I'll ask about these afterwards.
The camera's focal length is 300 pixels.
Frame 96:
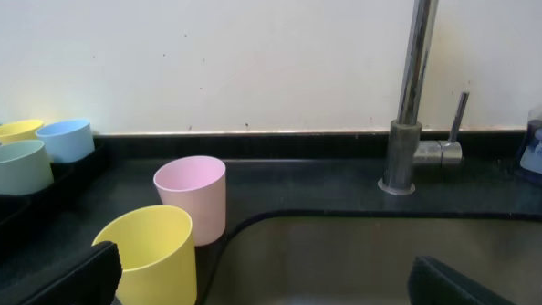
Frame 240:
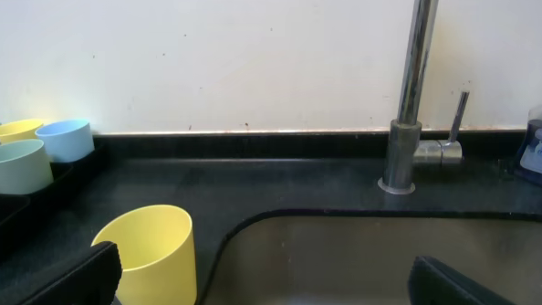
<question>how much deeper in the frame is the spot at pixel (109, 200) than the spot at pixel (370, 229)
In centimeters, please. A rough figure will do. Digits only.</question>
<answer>8</answer>
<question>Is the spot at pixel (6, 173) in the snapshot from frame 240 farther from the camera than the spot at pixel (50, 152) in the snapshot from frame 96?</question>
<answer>nope</answer>
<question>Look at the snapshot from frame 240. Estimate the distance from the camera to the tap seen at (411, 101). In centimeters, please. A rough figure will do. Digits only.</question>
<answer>36</answer>
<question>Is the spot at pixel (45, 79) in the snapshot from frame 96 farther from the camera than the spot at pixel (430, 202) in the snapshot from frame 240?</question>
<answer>yep</answer>
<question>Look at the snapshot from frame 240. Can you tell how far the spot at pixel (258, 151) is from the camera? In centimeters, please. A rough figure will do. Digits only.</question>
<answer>50</answer>
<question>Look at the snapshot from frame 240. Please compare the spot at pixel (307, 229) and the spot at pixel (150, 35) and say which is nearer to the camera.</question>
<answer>spot at pixel (307, 229)</answer>
